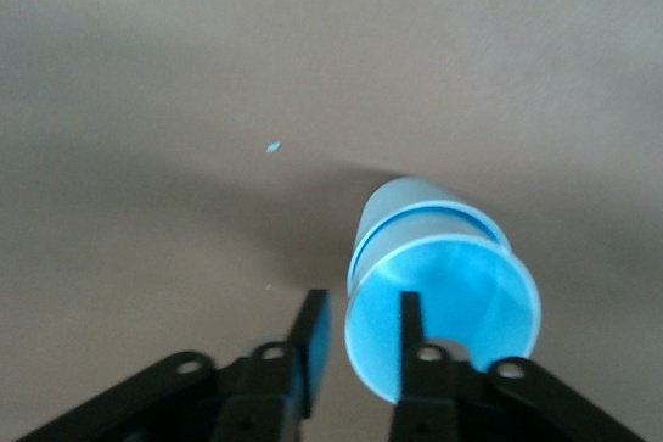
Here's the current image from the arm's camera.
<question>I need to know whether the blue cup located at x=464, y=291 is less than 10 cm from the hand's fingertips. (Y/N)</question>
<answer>Y</answer>
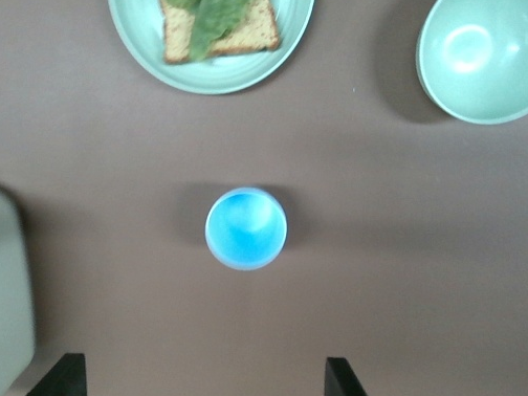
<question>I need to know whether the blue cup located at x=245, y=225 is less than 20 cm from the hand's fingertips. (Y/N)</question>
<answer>N</answer>
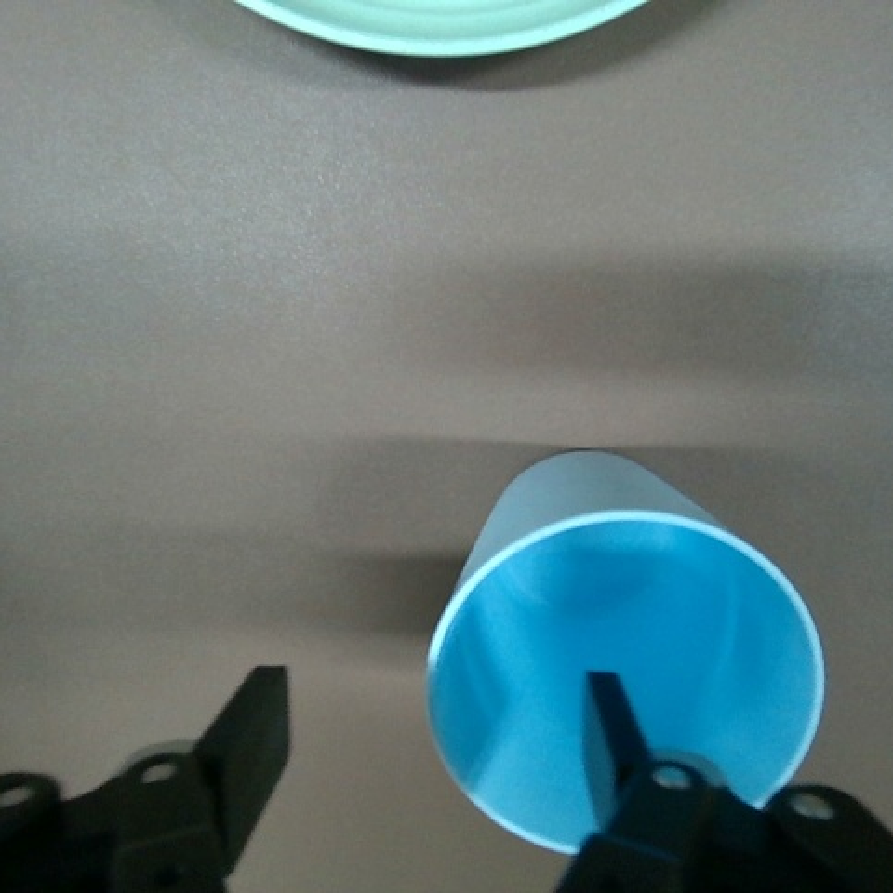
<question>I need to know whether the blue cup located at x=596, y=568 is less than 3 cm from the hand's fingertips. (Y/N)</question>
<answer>N</answer>
